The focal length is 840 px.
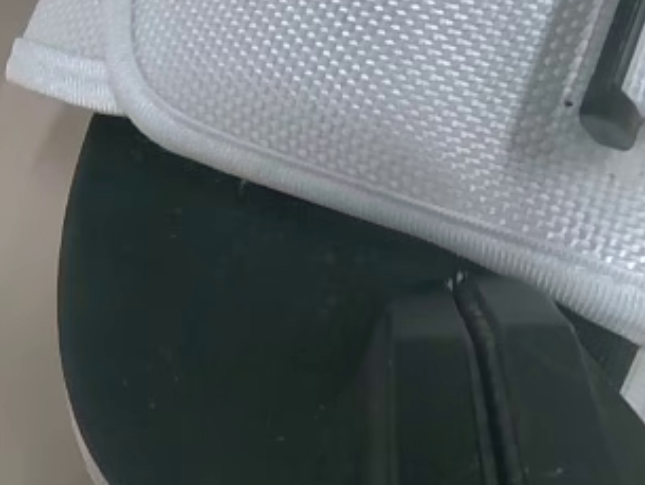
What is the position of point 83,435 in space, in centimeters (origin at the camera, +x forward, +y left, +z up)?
(11.5, 3.2, -2.6)

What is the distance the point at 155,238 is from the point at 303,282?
0.025 meters

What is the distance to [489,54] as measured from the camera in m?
0.093

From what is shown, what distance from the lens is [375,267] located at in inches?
3.92

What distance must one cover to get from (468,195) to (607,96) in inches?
0.76

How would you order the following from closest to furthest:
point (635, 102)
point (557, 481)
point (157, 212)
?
point (557, 481) → point (635, 102) → point (157, 212)

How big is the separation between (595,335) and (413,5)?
0.142ft

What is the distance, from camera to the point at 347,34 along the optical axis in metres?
0.100

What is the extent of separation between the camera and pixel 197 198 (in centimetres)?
11.4

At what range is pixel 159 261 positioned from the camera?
11.5cm

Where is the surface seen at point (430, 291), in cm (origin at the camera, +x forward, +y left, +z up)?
(9.1, -1.2, -0.5)

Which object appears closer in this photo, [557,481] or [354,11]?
[557,481]

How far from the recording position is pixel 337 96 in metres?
0.099

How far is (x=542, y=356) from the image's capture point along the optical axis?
6.9cm

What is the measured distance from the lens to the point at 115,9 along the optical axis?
0.120 meters

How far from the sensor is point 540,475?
59 millimetres

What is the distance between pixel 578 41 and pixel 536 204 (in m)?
0.018

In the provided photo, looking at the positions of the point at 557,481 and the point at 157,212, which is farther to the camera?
the point at 157,212

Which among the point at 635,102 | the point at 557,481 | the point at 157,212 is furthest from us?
the point at 157,212

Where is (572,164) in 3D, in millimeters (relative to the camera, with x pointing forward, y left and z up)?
(90, -28, 9)
